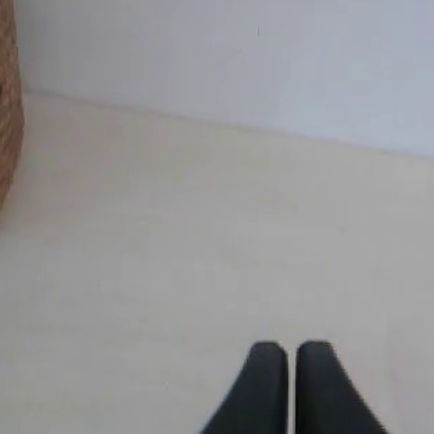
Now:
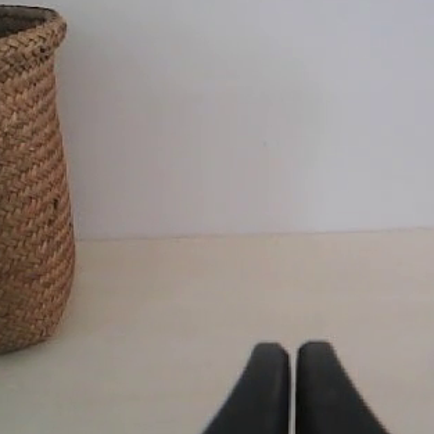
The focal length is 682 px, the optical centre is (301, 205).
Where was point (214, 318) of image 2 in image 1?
[172, 234]
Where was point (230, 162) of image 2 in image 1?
[215, 44]
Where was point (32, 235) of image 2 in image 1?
out of view
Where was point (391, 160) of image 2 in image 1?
[398, 75]
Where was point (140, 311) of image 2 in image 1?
[92, 211]
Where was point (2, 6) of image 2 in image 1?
out of view
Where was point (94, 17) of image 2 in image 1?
out of view
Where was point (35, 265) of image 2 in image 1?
out of view
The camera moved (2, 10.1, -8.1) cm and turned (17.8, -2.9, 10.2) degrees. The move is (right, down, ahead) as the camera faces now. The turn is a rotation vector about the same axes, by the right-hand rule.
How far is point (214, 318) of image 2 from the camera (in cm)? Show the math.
Match in image 1: (172, 234)
Lens distortion: small
Corrected for the turn = (172, 234) rotated by (-17.8, 2.9, -10.2) degrees = (227, 476)
Parallax in y = 476 - 318 = 158 px
Pixels from centre = 476 - 205 = 271 px
Depth = (focal length · move down - pixels from centre · move ahead) / parallax = (682 · 10.1 - 271 · (-8.1)) / 158 = (6888.2 - (-2195.1)) / 158 = 9083.3 / 158 = 57.5 cm
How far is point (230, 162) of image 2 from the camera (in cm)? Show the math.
Match in image 1: (215, 44)
Lens distortion: small
Corrected for the turn = (215, 44) rotated by (-17.8, 2.9, -10.2) degrees = (244, 272)
Parallax in y = 272 - 162 = 110 px
Pixels from centre = 272 - 205 = 67 px
Depth = (focal length · move down - pixels from centre · move ahead) / parallax = (682 · 10.1 - 67 · (-8.1)) / 110 = (6888.2 - (-542.7)) / 110 = 7430.9 / 110 = 67.6 cm
